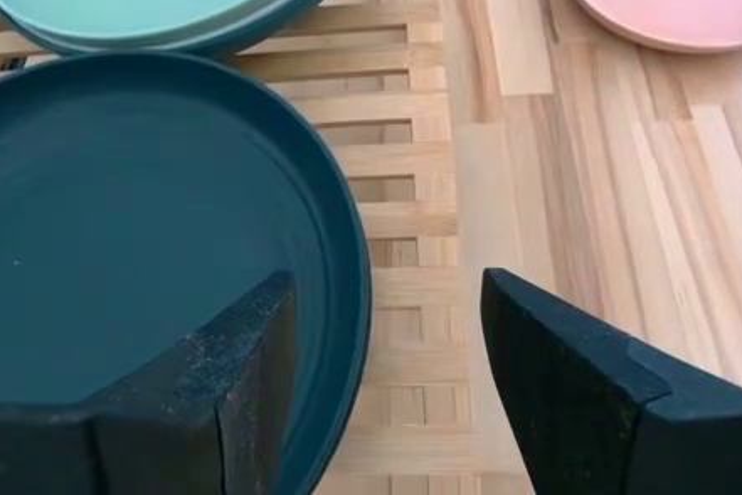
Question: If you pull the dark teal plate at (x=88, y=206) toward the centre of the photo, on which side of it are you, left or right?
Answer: Right

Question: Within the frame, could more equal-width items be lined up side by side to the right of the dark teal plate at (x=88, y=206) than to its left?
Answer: Yes

